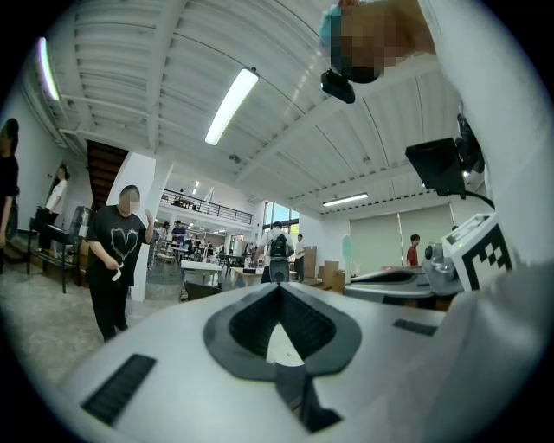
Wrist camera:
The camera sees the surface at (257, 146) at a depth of 1.87 m.
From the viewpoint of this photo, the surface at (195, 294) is 1.29 m away.
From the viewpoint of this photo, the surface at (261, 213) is 4.53 m away.
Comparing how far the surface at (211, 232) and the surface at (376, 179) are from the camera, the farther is the surface at (211, 232).
